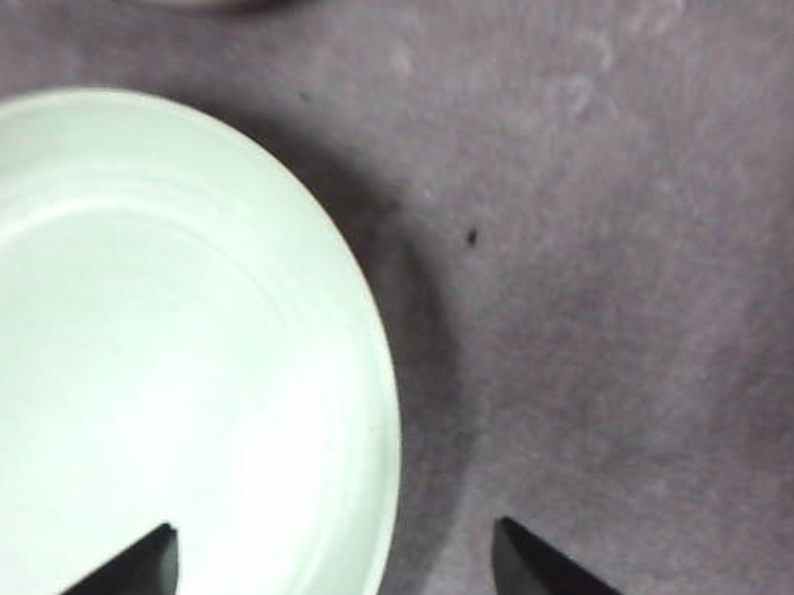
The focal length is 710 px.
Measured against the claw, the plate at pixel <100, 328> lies left.
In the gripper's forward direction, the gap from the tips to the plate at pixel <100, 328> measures 10.3cm.
